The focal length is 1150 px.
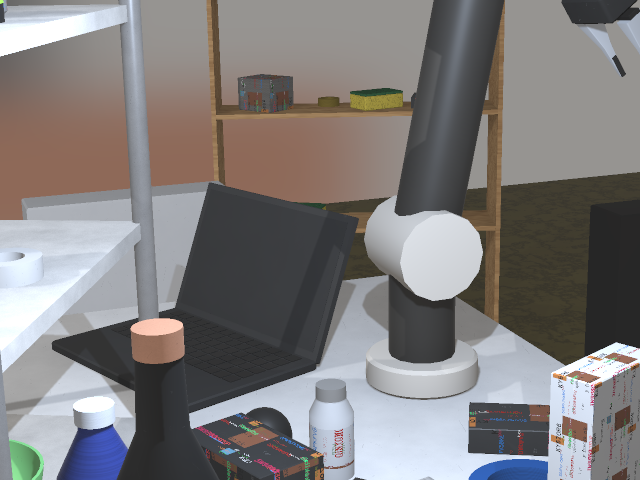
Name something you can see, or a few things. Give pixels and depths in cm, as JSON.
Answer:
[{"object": "bottle", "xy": [333, 429], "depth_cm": 110.3}, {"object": "box", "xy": [508, 429], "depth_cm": 116.4}]

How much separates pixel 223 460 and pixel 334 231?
19.01 inches

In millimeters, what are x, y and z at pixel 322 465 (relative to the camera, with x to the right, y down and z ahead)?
(2, 197, 1002)

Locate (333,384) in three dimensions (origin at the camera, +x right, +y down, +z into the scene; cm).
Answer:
(1.3, 14.0, 111.4)

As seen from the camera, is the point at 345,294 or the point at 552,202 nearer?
the point at 345,294

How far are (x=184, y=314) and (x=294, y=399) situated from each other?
0.319 meters

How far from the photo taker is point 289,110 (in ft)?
9.296

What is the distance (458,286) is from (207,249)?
43.4 centimetres

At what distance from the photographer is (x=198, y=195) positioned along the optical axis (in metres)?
2.400

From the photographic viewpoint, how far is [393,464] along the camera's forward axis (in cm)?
115.4

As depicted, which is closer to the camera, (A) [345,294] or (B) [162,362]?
(B) [162,362]

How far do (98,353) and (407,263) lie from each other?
1.420 feet

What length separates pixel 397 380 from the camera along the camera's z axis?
1.311m

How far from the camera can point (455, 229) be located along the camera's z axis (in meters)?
1.277

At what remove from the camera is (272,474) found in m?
0.966

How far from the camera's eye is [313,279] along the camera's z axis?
1434 millimetres

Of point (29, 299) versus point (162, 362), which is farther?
point (29, 299)

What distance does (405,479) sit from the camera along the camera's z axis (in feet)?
3.681
